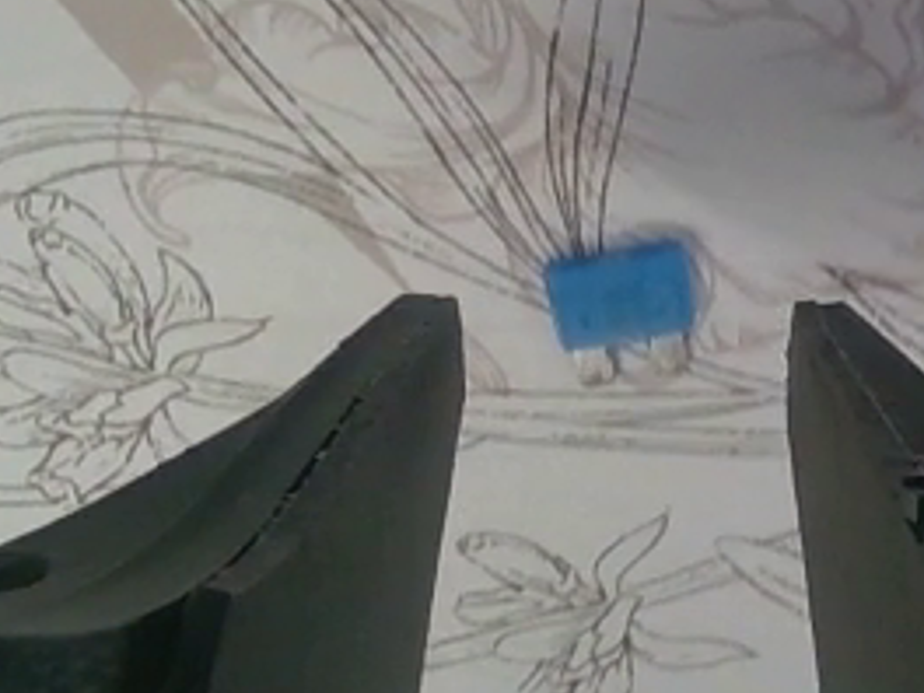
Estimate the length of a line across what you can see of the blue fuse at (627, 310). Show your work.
Actual size ≈ 1.9 cm
Edge pixels: (554, 323), (695, 299)
Size in the image = sqrt((695 - 554)^2 + (323 - 299)^2) = 143 px
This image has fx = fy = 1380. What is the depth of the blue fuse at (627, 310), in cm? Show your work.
Depth = focal length * actual size / size in the image = 1380 * 1.9 / 143 = 18.3 cm
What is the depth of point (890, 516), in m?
0.094
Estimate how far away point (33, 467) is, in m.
0.190
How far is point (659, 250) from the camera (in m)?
0.183
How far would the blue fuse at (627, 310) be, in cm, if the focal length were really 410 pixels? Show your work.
Depth = focal length * actual size / size in the image = 410 * 1.9 / 143 = 5.4 cm
